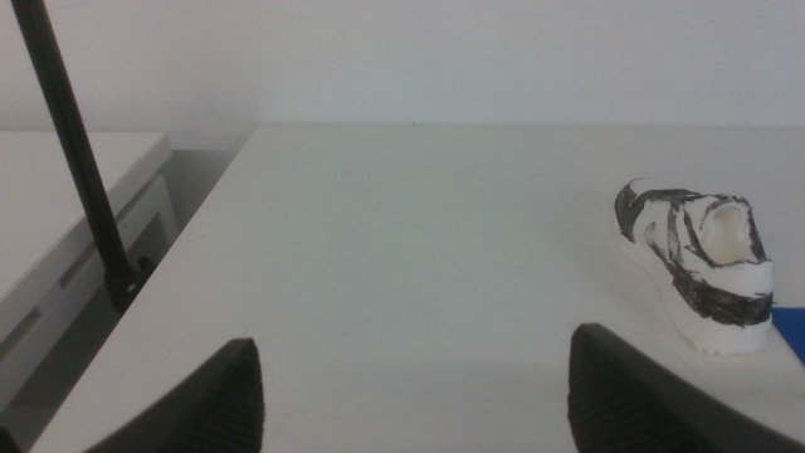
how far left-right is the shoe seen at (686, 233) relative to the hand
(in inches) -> right by 6.2 in
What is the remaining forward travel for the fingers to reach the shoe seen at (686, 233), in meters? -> 0.200 m
